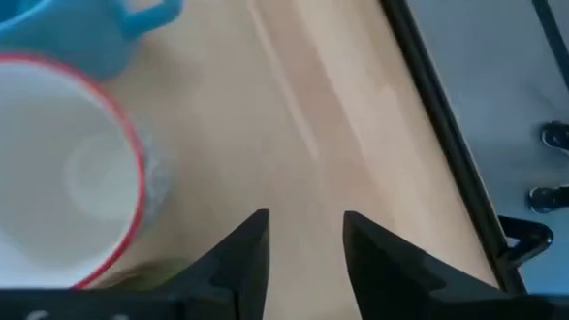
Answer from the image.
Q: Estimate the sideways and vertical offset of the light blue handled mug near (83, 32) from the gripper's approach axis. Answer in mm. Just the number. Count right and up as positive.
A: [-97, 66]
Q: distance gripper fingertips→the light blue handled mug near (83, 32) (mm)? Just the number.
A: 130
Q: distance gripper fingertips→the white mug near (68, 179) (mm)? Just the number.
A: 86
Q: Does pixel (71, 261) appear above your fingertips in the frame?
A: no
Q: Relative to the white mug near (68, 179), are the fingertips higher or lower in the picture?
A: lower
